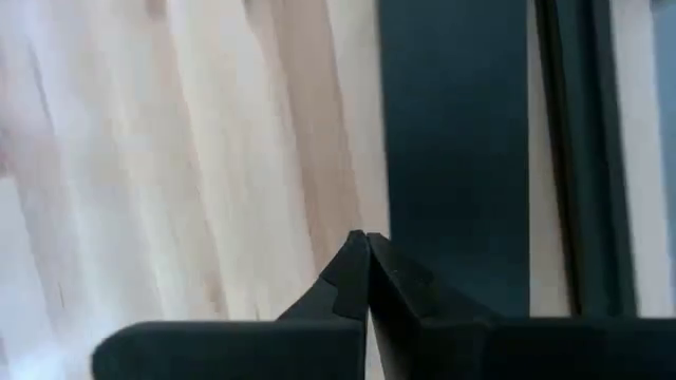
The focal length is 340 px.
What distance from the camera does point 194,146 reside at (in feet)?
0.666

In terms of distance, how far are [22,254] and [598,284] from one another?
0.347 metres

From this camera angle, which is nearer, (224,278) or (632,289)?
(632,289)

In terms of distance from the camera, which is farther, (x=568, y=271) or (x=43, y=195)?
(x=43, y=195)

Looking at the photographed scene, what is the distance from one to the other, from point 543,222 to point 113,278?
0.256m

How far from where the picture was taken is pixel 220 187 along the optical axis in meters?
0.203

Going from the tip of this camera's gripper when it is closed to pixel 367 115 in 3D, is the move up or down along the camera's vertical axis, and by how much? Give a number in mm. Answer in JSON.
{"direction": "up", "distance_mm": 59}

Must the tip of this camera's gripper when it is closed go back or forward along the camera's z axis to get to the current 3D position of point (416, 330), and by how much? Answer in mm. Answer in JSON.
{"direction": "back", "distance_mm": 50}

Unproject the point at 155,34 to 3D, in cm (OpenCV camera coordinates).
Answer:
(-10.9, -9.3, 20.1)

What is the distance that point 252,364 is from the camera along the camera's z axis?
0.036 m

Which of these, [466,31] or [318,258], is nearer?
[466,31]

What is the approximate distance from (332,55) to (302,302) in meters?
0.154

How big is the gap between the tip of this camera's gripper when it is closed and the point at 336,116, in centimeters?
9.9

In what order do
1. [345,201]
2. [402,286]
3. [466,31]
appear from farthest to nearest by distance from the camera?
[345,201]
[466,31]
[402,286]

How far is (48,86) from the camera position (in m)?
0.217

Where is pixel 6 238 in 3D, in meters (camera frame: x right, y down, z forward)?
(-0.227, 0.032, 0.233)

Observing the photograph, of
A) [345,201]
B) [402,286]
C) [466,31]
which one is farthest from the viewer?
[345,201]

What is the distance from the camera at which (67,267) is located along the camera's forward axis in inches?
8.91

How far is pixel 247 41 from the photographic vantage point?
193 millimetres

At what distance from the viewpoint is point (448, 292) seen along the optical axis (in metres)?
0.067

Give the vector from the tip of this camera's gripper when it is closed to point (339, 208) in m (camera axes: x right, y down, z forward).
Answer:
(-0.010, -0.009, 0.082)

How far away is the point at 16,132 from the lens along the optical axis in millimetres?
224

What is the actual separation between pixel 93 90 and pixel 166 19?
0.065 meters

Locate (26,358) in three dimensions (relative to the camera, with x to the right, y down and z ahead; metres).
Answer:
(-0.218, 0.117, 0.238)

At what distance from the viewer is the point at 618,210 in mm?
159

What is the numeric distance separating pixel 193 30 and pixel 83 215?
139 mm

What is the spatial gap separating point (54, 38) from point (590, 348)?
0.294 m
